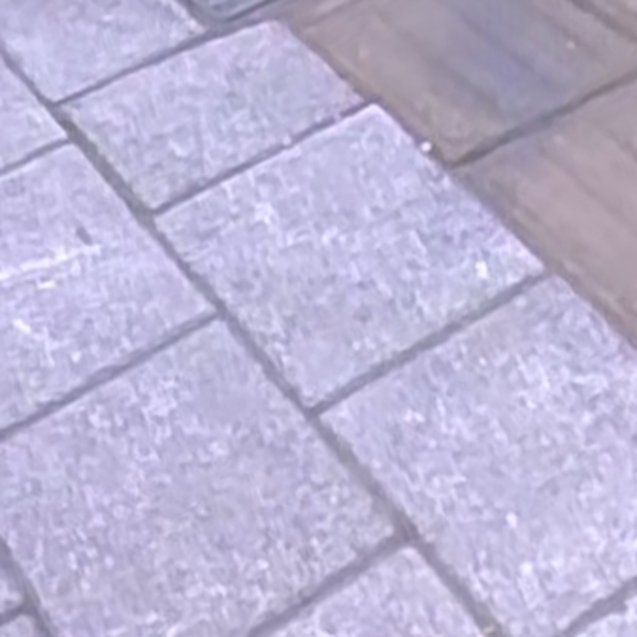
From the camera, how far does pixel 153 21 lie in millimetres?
1394

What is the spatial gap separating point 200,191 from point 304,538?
355mm

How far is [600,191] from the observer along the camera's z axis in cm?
123.1

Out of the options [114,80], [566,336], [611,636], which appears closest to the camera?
[611,636]

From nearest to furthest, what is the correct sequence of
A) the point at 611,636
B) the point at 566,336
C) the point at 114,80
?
the point at 611,636
the point at 566,336
the point at 114,80

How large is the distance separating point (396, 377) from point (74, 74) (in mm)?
469

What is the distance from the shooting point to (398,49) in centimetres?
133.6

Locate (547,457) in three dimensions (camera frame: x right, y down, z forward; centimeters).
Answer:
(17.0, 10.2, 107.3)

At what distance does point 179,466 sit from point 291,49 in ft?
1.557

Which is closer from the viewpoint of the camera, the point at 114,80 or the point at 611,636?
the point at 611,636

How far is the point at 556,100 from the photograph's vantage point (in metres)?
1.303

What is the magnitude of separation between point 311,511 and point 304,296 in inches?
7.79

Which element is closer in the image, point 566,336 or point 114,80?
point 566,336

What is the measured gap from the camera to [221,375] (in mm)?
1120

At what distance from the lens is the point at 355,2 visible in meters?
1.398

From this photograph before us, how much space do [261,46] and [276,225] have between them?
23.6 centimetres

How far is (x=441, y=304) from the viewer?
3.812ft

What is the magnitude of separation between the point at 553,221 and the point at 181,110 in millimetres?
353

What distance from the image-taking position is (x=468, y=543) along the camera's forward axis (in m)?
1.035

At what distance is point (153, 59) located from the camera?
136.4 cm

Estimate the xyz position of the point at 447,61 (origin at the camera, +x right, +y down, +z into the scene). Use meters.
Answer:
(0.122, -0.243, 1.330)

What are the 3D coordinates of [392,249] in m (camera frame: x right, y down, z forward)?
(0.063, -0.058, 1.198)
